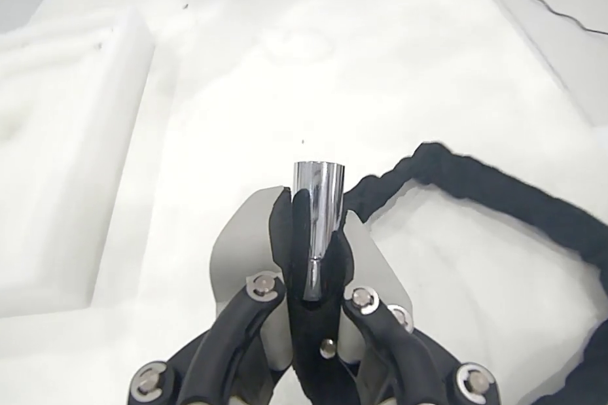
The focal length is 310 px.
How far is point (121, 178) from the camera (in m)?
0.251
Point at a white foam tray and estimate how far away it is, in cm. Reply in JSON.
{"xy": [25, 129], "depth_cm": 24.5}
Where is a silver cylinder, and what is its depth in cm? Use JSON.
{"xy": [322, 179], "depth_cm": 11.4}
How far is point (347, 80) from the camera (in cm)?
28.9
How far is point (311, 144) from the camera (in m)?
0.253
